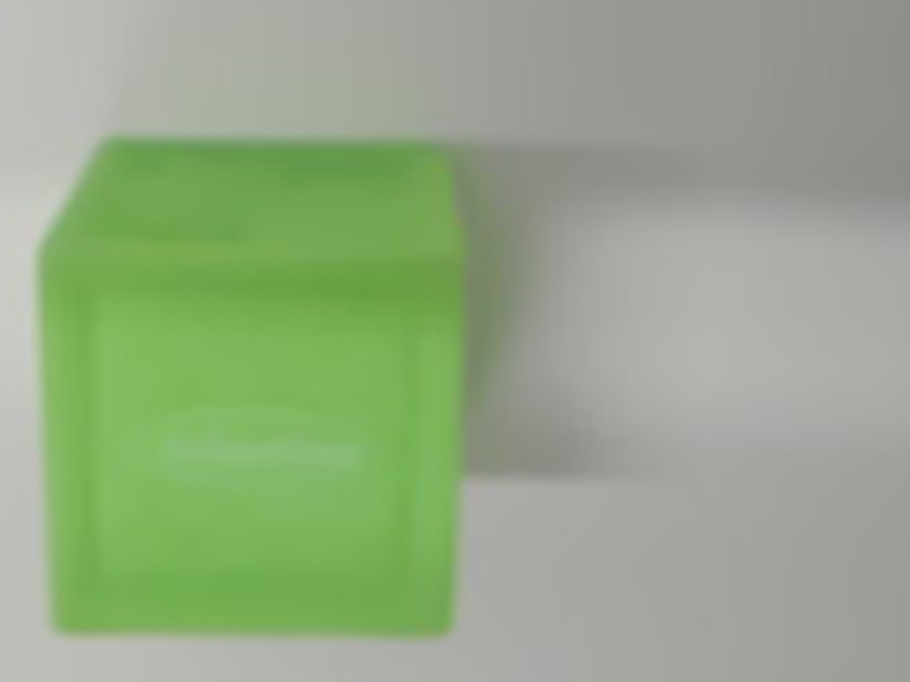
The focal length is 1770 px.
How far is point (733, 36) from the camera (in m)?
0.257
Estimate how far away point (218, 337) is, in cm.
21.4
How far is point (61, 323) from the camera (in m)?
0.213
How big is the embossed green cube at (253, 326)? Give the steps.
Real size ≈ 6.9 cm
Opposite edges: (248, 632), (256, 146)
Apparent size = sqrt((256 - 248)^2 + (632 - 146)^2) = 486 px
